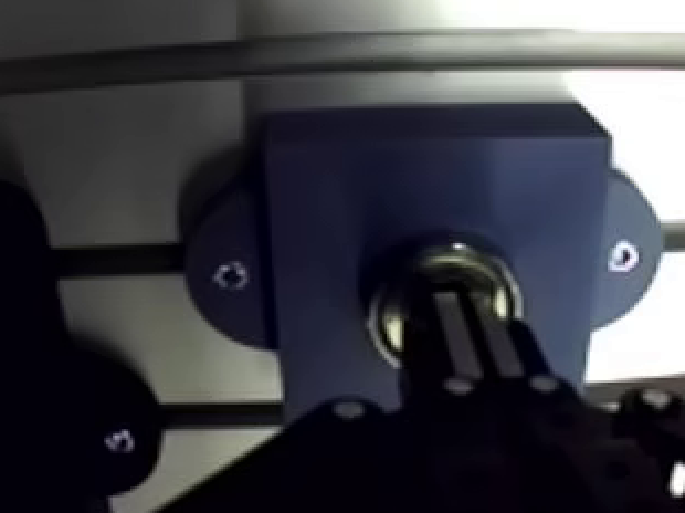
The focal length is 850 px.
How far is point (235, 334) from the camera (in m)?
0.21
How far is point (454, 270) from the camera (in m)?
0.18
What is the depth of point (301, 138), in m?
0.18
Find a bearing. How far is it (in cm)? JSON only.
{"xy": [445, 290], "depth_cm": 17.7}
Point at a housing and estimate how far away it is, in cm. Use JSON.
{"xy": [330, 208], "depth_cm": 17.9}
